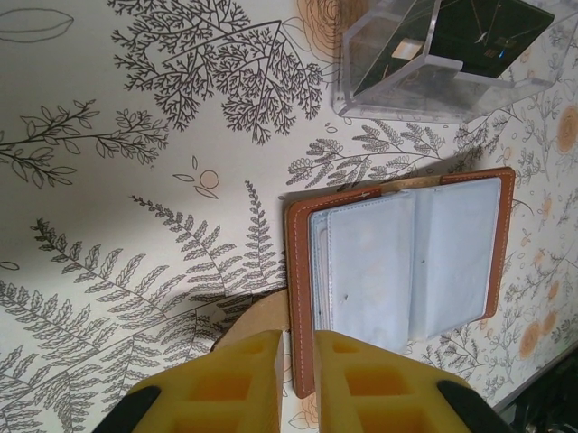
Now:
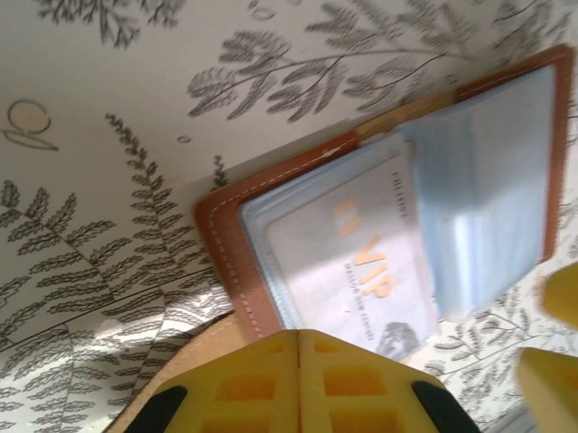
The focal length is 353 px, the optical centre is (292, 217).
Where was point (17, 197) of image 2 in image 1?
[192, 224]
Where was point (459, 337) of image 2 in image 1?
[428, 356]
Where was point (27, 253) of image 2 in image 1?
[188, 259]
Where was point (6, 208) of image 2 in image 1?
[185, 231]
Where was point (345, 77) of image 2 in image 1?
[370, 166]
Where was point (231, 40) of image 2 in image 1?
[314, 143]
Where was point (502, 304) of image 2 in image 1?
[459, 333]
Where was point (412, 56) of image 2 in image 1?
[408, 156]
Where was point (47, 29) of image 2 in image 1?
[229, 133]
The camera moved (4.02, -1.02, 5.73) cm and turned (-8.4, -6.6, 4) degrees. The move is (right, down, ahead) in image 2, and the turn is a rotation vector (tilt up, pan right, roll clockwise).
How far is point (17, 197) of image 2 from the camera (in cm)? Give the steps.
In image 1: (192, 224)
Lens distortion: small
Corrected for the turn = (192, 224) rotated by (8.4, 6.6, -4) degrees = (233, 178)
Parallax in x = 233 - 17 = 216 px
Pixels from centre = 233 - 292 = -59 px
Depth = (focal length * move right - pixels from centre * move ahead) / parallax = (353 * 4.02 - (-59) * 5.73) / 216 = (1419.06 - (-338.07)) / 216 = 1757.13 / 216 = 8.1 cm
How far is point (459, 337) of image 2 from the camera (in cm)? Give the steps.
In image 1: (428, 356)
Lens distortion: small
Corrected for the turn = (428, 356) rotated by (8.4, 6.6, -4) degrees = (478, 294)
Parallax in y = 294 - 337 = -43 px
Pixels from centre = 294 - 217 = 77 px
Depth = (focal length * move down - pixels from centre * move ahead) / parallax = (353 * (-1.02) - 77 * 5.73) / (-43) = (-360.06 - 441.21) / (-43) = -801.27 / (-43) = 18.6 cm
